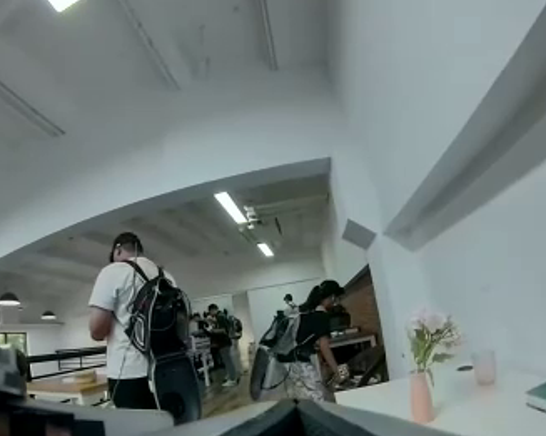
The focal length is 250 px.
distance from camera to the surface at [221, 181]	75in
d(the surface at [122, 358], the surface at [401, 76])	75in
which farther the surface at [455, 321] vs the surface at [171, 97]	the surface at [171, 97]
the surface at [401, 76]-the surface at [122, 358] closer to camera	the surface at [401, 76]
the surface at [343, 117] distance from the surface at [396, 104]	38in
